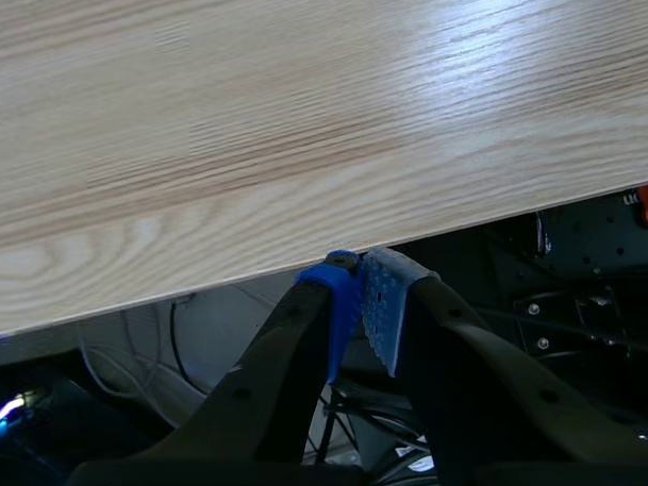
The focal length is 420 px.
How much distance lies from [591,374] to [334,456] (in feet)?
1.945

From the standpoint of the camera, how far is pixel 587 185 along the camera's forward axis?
0.161m

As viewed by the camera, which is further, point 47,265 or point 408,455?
point 408,455

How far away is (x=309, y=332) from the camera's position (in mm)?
89

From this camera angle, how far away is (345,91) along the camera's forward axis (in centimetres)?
17.5

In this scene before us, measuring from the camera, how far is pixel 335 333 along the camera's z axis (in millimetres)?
111

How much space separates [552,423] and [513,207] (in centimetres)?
11.8

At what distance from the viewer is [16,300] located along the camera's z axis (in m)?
0.179

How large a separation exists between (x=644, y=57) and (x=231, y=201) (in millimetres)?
175

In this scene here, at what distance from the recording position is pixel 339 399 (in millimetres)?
380

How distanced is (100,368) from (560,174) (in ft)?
3.155

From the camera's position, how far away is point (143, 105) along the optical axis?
0.602 feet

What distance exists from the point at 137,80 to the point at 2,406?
884mm

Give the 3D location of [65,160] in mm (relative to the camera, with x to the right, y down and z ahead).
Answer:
(-114, -37, 184)

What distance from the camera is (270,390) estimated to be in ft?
0.224

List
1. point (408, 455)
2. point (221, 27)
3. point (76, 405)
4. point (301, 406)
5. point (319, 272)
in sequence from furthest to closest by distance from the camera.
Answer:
1. point (76, 405)
2. point (408, 455)
3. point (221, 27)
4. point (319, 272)
5. point (301, 406)

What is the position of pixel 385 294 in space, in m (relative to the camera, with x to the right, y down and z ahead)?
(0.017, 0.014, 0.117)

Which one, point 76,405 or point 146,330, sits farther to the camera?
point 146,330

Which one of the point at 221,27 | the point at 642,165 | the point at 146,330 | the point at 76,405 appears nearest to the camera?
the point at 642,165

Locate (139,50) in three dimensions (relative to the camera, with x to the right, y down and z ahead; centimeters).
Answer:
(-8.2, -8.6, 18.7)

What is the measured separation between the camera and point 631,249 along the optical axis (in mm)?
362

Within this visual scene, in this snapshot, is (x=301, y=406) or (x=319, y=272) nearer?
(x=301, y=406)

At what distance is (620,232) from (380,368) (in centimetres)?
24.6
